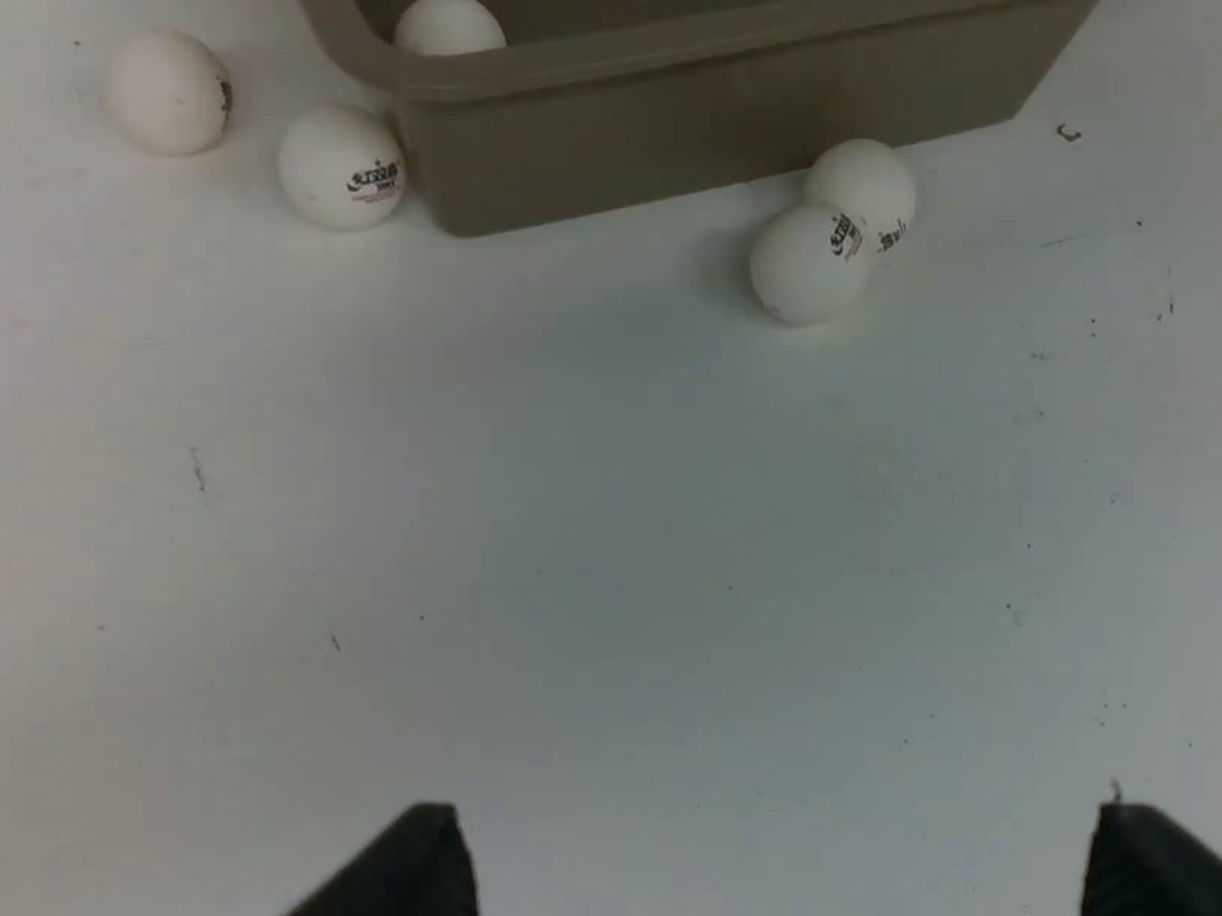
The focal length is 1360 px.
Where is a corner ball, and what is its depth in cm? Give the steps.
Pixel: (339, 167)
Edges: (333, 106), (350, 231)
Apparent size = sqrt((350 - 333)^2 + (231 - 106)^2) = 126 px
True size: about 4.1 cm
Depth = focal length * true size / apparent size = 1360 * 4.1 / 126 = 44.3 cm
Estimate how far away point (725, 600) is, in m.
0.400
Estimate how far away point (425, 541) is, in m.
0.395
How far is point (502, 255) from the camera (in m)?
0.465
